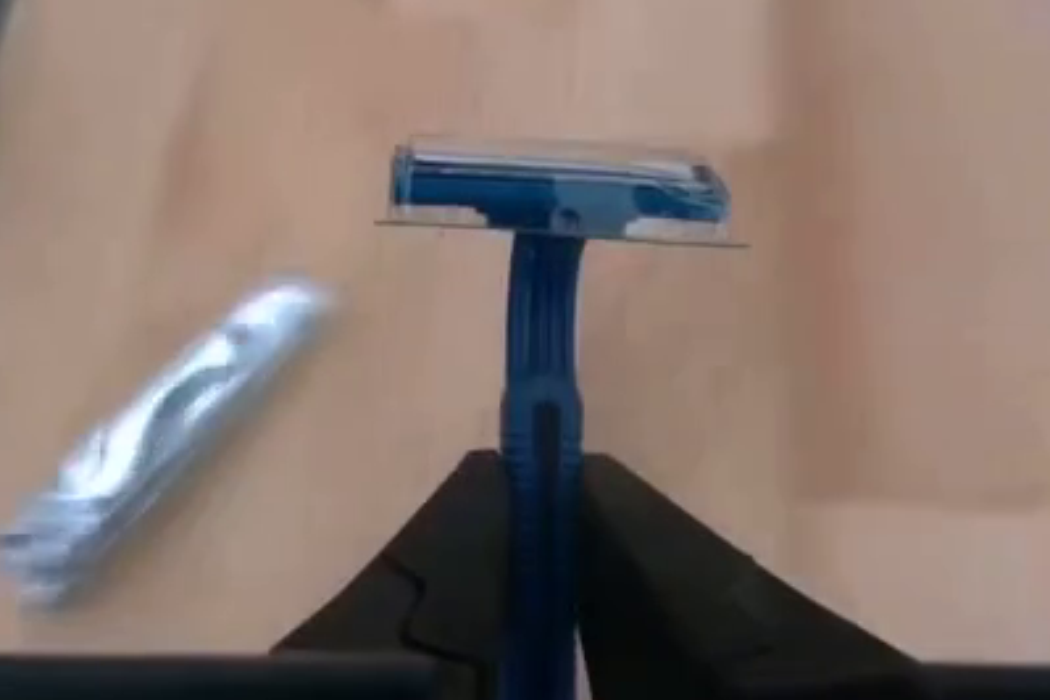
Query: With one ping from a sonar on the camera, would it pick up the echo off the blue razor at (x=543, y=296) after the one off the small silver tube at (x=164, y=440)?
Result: no
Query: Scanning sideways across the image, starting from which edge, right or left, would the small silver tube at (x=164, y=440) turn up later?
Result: right
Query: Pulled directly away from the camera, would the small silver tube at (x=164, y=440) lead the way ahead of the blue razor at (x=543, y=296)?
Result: yes
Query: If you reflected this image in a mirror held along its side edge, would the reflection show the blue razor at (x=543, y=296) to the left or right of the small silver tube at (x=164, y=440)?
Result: left
